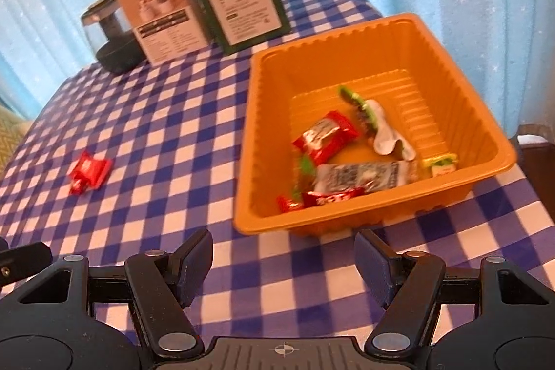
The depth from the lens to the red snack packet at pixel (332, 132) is 0.358 m.
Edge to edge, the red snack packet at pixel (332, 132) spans 0.036 m.
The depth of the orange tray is 0.441 m.
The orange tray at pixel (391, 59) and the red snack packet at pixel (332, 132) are 0.156 m apart.
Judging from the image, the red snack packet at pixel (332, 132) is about 0.058 m long.
